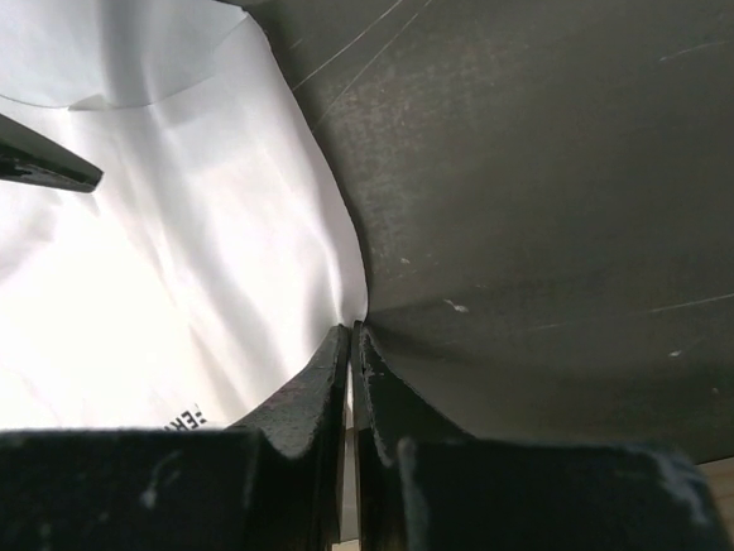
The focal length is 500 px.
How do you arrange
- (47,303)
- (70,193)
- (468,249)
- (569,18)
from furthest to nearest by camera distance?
1. (47,303)
2. (70,193)
3. (468,249)
4. (569,18)

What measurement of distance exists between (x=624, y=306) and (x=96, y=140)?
16.4 centimetres

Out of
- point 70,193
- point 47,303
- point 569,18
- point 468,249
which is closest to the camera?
point 569,18

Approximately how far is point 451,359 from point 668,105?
0.270ft

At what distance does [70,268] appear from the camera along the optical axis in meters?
0.185

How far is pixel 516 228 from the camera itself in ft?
0.407

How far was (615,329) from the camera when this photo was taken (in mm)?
124

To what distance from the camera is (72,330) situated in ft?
0.648

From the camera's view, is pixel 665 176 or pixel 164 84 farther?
pixel 164 84

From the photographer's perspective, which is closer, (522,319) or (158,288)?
(522,319)

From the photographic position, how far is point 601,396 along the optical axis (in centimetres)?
13.2

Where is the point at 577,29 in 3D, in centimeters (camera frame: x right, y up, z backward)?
(4.5, 5.2, -10.4)

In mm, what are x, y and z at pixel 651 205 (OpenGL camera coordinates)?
(65, 16, -112)

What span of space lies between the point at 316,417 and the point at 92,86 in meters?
0.134

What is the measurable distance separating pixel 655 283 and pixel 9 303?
23.3 cm

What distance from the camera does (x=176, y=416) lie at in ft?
0.640

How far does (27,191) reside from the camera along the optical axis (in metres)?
0.178

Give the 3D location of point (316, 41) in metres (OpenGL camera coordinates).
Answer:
(-0.013, 0.059, -0.124)

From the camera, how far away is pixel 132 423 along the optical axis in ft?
0.678

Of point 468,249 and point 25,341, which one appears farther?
point 25,341

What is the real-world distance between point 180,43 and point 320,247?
69 mm

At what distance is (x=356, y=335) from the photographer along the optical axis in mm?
135
